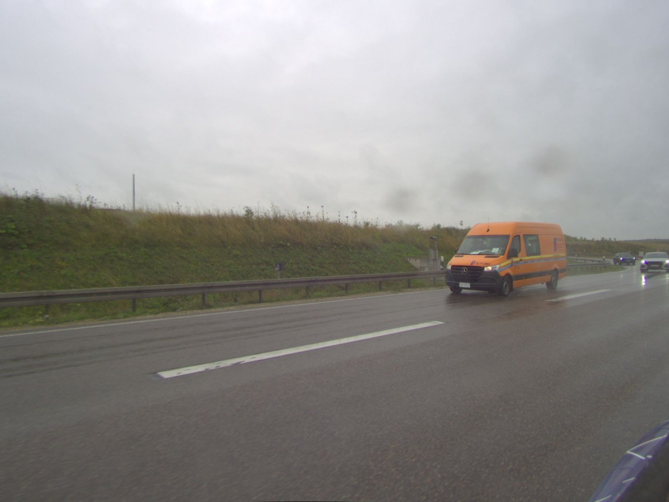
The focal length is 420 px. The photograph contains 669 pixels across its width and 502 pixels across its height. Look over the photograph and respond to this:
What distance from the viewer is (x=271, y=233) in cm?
1973

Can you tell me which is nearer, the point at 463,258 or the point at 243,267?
the point at 463,258

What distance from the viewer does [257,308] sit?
34.4ft

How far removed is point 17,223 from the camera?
12696mm

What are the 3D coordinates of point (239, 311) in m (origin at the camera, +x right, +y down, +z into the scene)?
(-2.35, 1.43, 10.13)

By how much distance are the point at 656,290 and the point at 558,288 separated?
3.23 meters

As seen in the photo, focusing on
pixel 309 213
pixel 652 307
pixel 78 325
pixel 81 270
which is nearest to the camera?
pixel 78 325

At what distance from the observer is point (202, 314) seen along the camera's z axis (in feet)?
31.2

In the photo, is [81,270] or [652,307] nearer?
[652,307]

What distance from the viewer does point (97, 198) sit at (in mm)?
18154

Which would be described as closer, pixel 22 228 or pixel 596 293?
pixel 22 228

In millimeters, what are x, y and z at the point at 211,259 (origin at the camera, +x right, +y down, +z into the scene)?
(-4830, 334, 15996)

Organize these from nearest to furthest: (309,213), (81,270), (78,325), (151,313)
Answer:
(78,325)
(151,313)
(81,270)
(309,213)

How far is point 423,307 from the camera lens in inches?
427

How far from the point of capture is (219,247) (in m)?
17.1

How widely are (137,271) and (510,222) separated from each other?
13160mm

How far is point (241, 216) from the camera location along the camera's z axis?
19.6 metres

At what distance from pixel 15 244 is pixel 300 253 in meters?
10.9

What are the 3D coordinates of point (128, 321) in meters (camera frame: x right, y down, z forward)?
(-4.33, 1.42, 8.48)

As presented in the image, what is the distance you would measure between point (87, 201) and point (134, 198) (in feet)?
6.07

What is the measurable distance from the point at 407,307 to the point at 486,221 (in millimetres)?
6837

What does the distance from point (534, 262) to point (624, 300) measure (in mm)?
3160

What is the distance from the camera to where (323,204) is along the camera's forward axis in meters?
24.2
